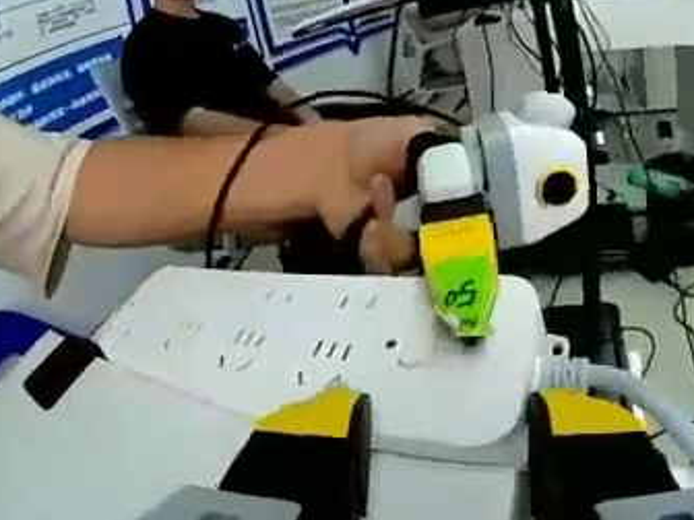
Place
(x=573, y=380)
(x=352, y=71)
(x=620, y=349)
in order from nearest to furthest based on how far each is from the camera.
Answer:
(x=573, y=380) < (x=620, y=349) < (x=352, y=71)

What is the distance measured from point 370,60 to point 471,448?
11.468 feet

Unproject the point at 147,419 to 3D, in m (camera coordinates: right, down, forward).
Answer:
(-0.091, 0.072, 0.169)

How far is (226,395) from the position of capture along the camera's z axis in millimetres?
159

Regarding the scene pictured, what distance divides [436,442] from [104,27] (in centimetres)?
178.5

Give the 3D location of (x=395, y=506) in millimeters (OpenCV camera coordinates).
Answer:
(10, 71, 109)

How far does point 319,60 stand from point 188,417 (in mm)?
2766

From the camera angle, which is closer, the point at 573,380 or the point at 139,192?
the point at 573,380

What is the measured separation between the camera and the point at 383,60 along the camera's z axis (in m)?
3.384

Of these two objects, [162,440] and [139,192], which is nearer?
[162,440]

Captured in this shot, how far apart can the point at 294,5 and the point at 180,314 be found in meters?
2.619

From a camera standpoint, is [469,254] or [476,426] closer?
[476,426]

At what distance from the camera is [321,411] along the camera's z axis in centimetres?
10.7

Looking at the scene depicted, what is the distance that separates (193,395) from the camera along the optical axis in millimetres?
172

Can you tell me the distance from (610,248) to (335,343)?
1246 millimetres

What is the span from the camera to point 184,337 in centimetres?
19.6

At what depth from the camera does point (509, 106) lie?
1289mm

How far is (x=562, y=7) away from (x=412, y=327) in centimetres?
53.0

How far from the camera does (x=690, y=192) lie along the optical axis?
87.4 cm

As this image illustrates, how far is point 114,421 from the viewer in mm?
173

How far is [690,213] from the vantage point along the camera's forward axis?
0.912 m

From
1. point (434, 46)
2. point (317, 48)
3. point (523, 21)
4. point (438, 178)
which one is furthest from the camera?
point (317, 48)

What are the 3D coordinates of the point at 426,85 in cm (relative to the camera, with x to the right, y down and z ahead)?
(36.6, -84.2, 194.6)
